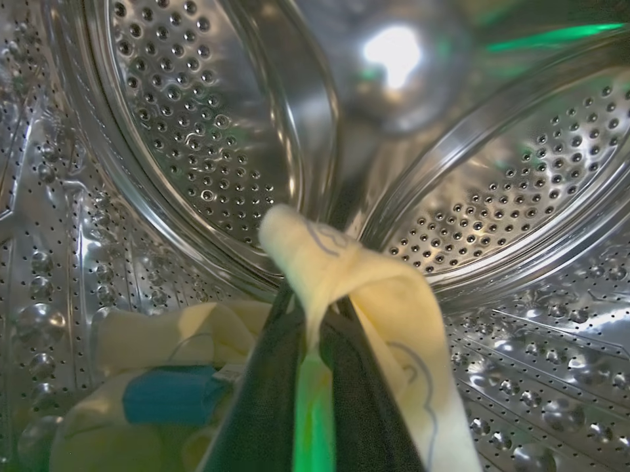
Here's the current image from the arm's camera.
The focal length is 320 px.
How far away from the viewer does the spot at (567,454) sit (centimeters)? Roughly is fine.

About 16 cm

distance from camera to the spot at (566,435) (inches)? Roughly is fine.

About 7 in

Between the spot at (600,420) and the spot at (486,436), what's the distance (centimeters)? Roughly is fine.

About 6 cm

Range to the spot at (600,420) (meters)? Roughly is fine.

About 0.16 m

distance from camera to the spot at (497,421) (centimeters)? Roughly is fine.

About 19 cm

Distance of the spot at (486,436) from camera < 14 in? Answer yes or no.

Yes

